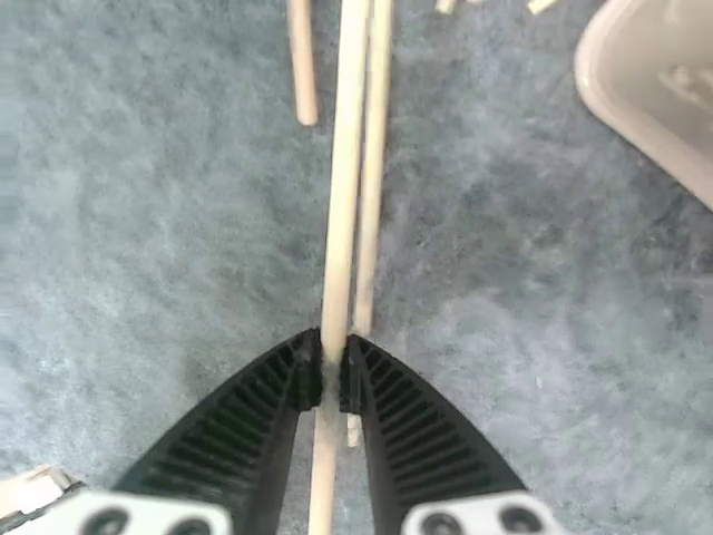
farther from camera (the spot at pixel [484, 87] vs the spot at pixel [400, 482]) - the spot at pixel [484, 87]
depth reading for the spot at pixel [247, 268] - 17.6cm
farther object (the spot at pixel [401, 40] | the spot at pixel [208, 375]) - the spot at pixel [208, 375]
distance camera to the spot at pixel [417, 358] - 18.0cm
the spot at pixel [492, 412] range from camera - 18.4cm
